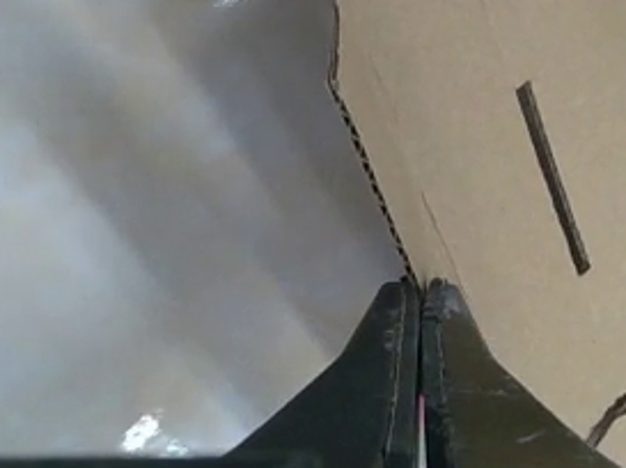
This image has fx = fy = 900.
Q: How far away does pixel (26, 283) sit from the point where this was shot in inches? Just the number.
A: 6.9
Q: does pixel (478, 207) sit further than 10 inches away from the lens
A: No.
Q: How far away does pixel (33, 368) sit from the point where this was shot in inches? Just the number.
A: 7.0
Q: How far away does pixel (35, 212) sit from the point where this was shot in inches? Just the number.
A: 6.8
Q: Can you tell how far pixel (473, 297) is from the camera in inches? Just the number.
A: 7.2
Q: Roughly how far is pixel (331, 30) from pixel (26, 283) in the actual scene in inches? Just the number.
A: 3.1
Q: How far does the camera sit from pixel (611, 186) in inches? Just the number.
A: 8.0
Q: From where this photo was taken, how far away is pixel (331, 30) in inches? Just the number.
A: 7.6
